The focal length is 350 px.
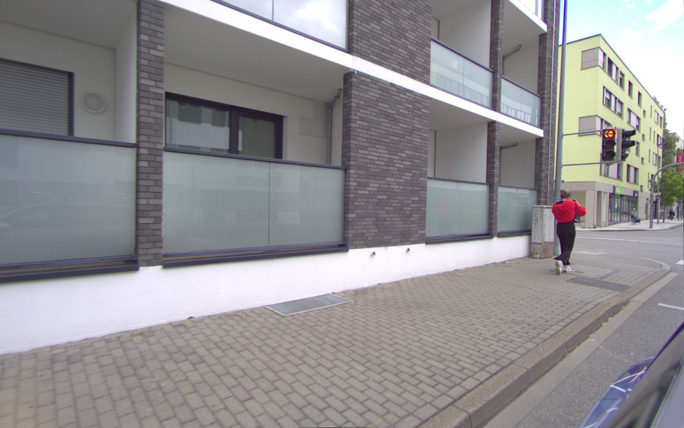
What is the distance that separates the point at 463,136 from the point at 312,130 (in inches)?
168

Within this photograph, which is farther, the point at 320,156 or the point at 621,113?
the point at 621,113

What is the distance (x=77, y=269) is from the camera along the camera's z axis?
3.32m

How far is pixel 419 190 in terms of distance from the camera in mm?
6533

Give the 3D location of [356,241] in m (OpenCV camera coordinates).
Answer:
(0.29, 0.47, 5.56)

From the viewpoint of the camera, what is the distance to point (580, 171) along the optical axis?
31.4 meters

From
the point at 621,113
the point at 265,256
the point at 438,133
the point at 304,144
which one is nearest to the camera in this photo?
the point at 265,256

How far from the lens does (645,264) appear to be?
8.81 metres

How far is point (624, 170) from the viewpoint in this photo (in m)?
37.3

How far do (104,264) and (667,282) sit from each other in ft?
31.6

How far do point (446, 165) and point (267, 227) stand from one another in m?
6.31

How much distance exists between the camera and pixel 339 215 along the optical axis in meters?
5.46

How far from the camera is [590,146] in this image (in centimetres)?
3084

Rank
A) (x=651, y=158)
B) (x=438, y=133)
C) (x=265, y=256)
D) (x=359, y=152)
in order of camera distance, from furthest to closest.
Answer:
1. (x=651, y=158)
2. (x=438, y=133)
3. (x=359, y=152)
4. (x=265, y=256)

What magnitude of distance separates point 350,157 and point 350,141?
245mm

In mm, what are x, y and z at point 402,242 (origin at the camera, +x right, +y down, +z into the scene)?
(1157, 553, 6296)

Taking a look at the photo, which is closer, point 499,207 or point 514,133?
point 499,207

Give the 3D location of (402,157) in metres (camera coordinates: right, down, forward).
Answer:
(1.14, -0.89, 6.18)

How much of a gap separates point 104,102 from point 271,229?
2824mm

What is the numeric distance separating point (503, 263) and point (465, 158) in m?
2.67

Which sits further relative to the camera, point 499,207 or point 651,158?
point 651,158

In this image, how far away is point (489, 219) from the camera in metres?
8.49

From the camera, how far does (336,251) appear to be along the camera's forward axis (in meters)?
5.35
